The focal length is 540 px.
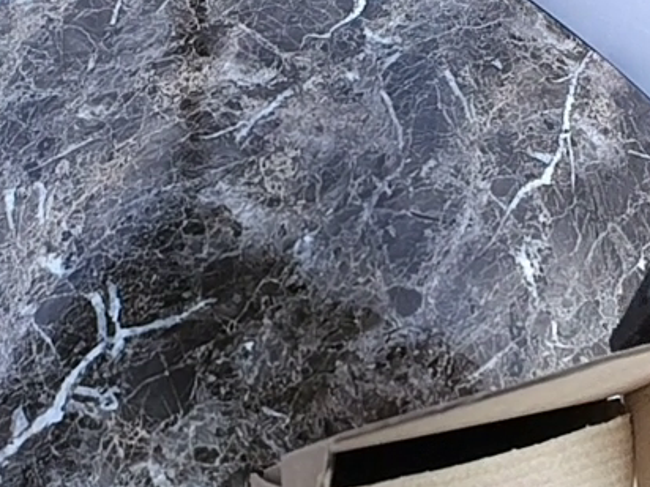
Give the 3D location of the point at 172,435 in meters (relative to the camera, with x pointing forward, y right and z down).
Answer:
(0.213, -0.064, 0.081)

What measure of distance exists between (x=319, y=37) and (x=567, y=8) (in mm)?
256

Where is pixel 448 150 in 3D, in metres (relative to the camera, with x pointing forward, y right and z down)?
(0.307, 0.072, -0.054)

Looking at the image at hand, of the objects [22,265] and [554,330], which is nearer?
[22,265]

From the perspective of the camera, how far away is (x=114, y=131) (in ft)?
0.874

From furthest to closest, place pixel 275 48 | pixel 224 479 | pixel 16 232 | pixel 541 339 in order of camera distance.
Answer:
pixel 275 48, pixel 541 339, pixel 16 232, pixel 224 479

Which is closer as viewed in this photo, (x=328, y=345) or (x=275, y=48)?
(x=328, y=345)

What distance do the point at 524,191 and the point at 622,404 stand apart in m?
0.184

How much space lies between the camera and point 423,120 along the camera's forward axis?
1.022 ft

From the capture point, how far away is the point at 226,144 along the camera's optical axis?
27.6 centimetres

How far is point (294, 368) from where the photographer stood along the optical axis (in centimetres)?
23.6

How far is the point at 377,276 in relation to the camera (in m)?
0.263

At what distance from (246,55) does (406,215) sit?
13.2cm

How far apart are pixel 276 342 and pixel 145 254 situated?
2.90 inches

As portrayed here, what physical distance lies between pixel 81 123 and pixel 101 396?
0.144m

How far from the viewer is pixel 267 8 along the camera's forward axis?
1.069ft

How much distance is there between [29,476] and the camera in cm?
19.0

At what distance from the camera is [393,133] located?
0.993 ft

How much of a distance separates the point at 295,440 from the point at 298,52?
22.0 centimetres

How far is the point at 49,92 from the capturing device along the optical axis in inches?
10.57

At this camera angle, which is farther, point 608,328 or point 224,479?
point 608,328

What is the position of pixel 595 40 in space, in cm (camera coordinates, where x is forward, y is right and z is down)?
(41.8, 23.9, -18.3)

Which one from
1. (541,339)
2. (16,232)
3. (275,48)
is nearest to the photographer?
(16,232)
